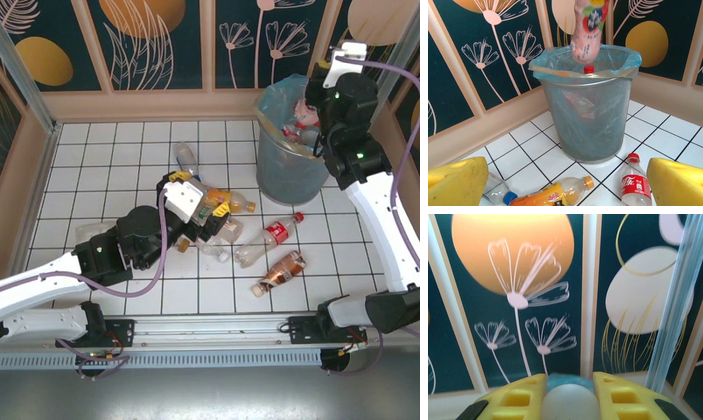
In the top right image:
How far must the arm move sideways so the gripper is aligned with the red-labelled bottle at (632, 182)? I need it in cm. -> Approximately 15.0 centimetres to the right.
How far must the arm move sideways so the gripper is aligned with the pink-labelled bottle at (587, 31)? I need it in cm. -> Approximately 4.3 centimetres to the right.
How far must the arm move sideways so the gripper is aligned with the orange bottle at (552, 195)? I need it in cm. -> Approximately 2.9 centimetres to the left.
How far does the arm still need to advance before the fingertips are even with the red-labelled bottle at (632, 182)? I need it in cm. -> Approx. 19.5 centimetres.
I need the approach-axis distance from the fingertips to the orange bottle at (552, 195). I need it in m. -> 0.182 metres forward.
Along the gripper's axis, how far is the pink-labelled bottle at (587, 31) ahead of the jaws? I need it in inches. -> About 12.0 inches along the axis.
